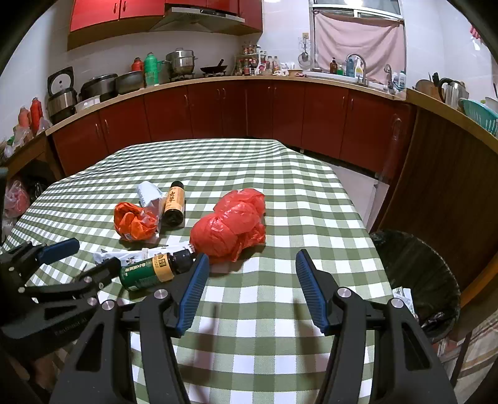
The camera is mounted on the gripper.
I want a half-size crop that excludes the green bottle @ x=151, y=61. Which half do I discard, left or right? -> Left.
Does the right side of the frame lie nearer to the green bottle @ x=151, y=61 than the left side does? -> No.
